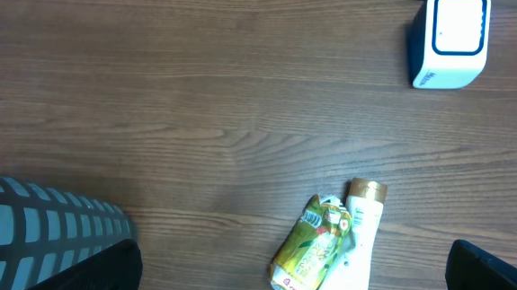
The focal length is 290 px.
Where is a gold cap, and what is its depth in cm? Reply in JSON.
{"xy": [366, 188], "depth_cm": 37.7}
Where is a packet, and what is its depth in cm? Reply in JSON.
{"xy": [302, 261], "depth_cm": 36.0}
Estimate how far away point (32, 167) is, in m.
0.42
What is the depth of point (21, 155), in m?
0.43
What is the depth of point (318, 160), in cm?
43.3
